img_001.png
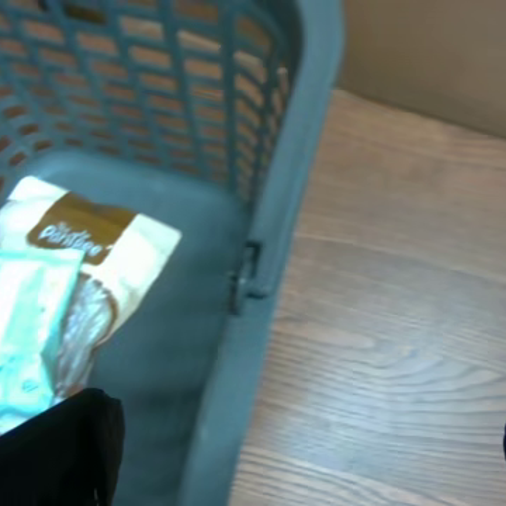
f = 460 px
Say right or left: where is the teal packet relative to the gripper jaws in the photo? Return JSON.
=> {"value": "left"}
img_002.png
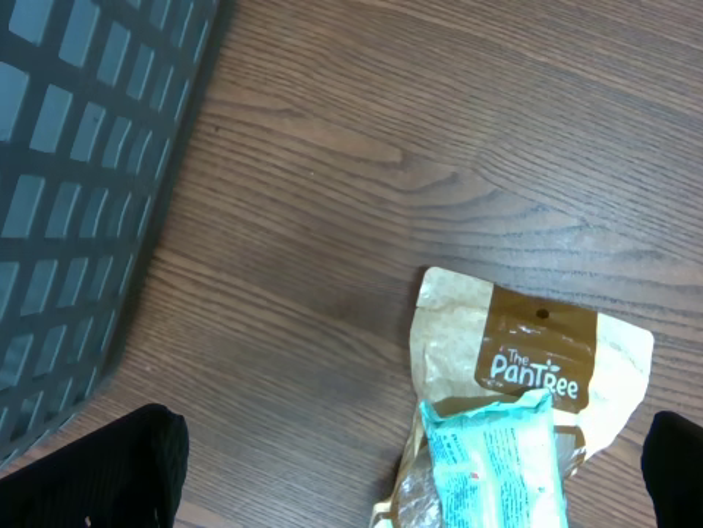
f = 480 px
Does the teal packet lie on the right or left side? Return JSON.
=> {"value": "right"}
